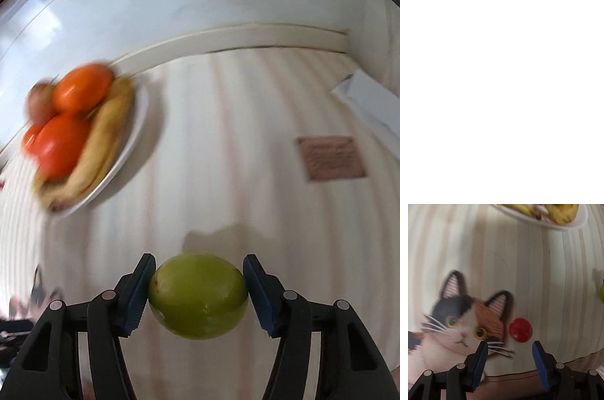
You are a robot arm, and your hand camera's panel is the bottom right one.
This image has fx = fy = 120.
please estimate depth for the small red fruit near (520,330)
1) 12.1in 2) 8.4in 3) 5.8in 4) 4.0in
3
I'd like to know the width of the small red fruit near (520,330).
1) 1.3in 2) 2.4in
1
